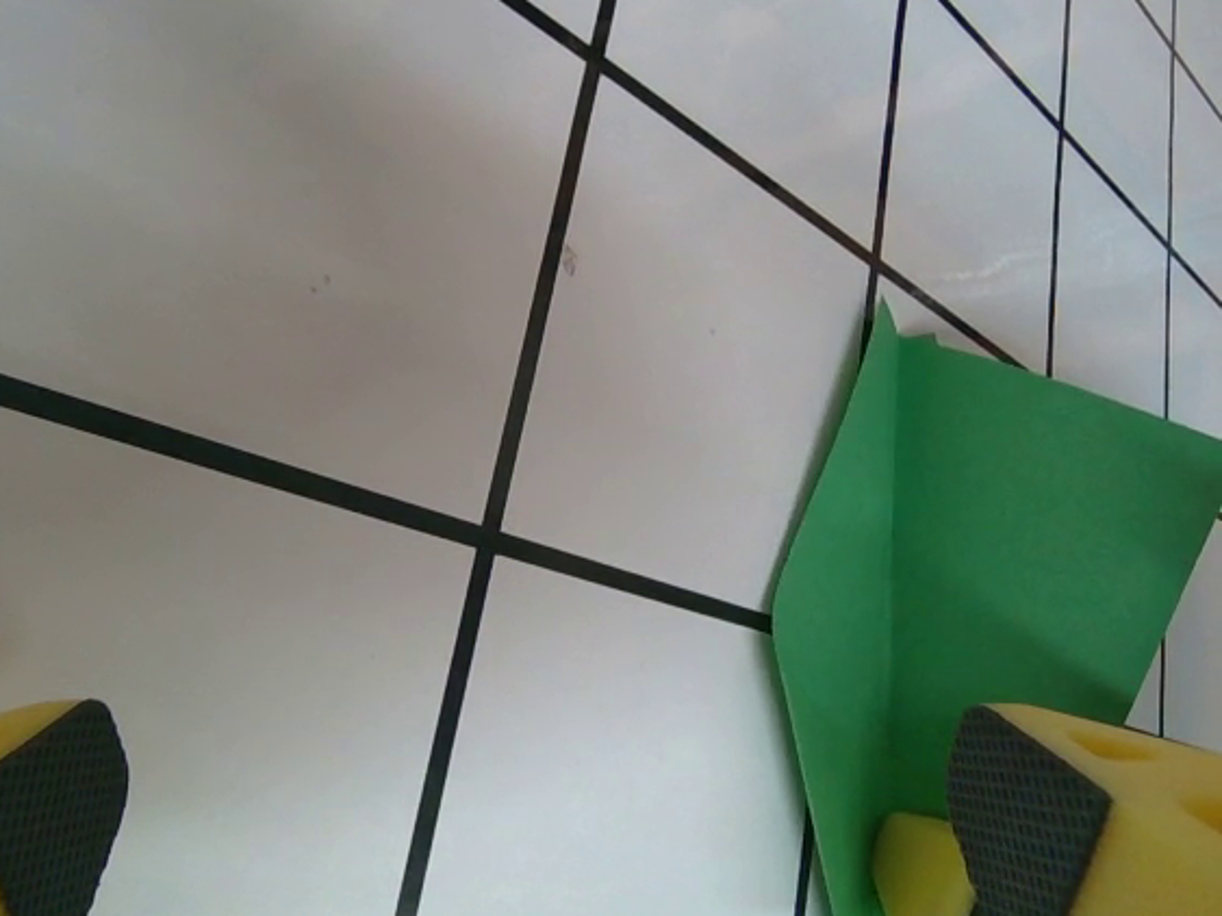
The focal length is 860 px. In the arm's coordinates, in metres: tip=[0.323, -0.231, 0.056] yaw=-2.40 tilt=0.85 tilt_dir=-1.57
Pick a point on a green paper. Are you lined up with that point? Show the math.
Green paper: pixel (997, 543)
Spot straight below the gripper: (345, 686)
Offset right in the image ≈ 0.160 m
Offset up in the image ≈ 0.021 m
Image right, in the arm's axes = (cos(yaw), sin(yaw)) = (cos(-2.40), sin(-2.40)) = (-0.737, -0.675)
Image up, in the arm's axes = (-sin(yaw), cos(yaw)) = (0.675, -0.737)
Move = offset right · image right + offset up · image up = 0.160 · (-0.737, -0.675) + 0.021 · (0.675, -0.737) = (-0.104, -0.123) m
Goal = tip + move = (0.323, -0.231) + (-0.104, -0.123) = (0.219, -0.354) m
Distance to move = √((-0.104)² + (-0.123)²) = 0.161 m
Lined up (within 0.02 m)? 0.161 ≥ 0.02, so no
